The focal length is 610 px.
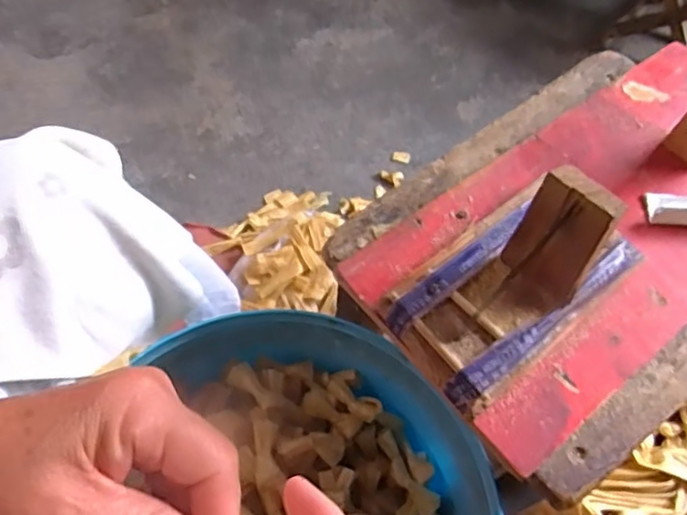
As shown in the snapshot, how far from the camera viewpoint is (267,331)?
1.583ft

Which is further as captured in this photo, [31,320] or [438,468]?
[438,468]

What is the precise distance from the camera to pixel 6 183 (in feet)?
1.262

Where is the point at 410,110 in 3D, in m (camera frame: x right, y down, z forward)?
(0.118, -0.257, 1.065)

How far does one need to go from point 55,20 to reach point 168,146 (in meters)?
0.394

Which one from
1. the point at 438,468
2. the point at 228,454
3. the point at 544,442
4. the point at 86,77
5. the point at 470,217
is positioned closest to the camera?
the point at 228,454

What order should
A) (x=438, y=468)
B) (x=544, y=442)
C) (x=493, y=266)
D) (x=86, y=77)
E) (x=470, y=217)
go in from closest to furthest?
(x=544, y=442), (x=493, y=266), (x=470, y=217), (x=438, y=468), (x=86, y=77)

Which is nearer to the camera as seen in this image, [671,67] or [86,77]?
[671,67]

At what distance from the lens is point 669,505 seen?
0.641m

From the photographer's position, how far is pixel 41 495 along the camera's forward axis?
0.194 meters

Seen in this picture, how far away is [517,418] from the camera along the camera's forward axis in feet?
1.144

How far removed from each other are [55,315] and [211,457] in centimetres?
21.3

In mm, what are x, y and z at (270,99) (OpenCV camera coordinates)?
(-127, -276, 1068)

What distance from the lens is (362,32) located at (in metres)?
1.172

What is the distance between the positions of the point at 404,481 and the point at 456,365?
0.196 meters

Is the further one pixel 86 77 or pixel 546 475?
pixel 86 77

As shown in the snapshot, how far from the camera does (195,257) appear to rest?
538 mm

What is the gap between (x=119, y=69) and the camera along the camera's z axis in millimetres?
1075

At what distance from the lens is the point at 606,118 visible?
0.479 metres

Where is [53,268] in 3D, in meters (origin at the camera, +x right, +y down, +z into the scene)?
(-0.183, 0.007, 0.384)

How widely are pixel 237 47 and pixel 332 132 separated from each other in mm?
280

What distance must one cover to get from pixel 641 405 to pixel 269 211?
65.0 cm

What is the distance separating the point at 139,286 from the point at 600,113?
38.3 cm
